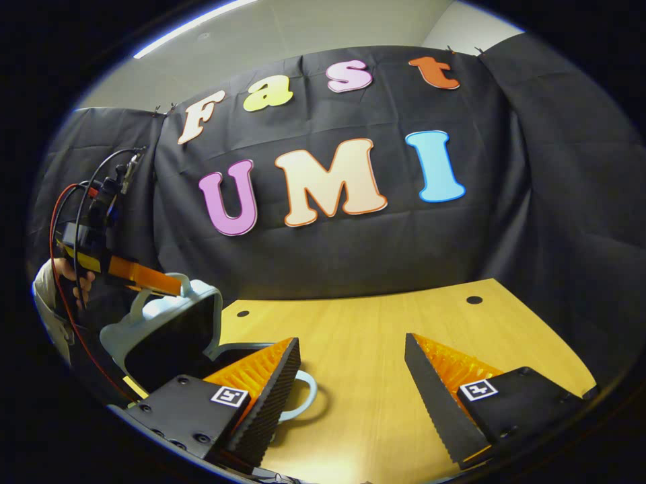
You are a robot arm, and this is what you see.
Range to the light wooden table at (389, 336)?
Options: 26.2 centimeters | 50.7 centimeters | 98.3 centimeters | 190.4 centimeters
50.7 centimeters
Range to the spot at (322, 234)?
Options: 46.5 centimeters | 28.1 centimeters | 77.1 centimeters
77.1 centimeters
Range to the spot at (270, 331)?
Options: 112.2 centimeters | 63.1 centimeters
63.1 centimeters
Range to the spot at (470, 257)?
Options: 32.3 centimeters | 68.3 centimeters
68.3 centimeters
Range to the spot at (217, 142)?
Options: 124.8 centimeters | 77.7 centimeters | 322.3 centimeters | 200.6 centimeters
77.7 centimeters
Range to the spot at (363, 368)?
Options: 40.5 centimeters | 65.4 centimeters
40.5 centimeters
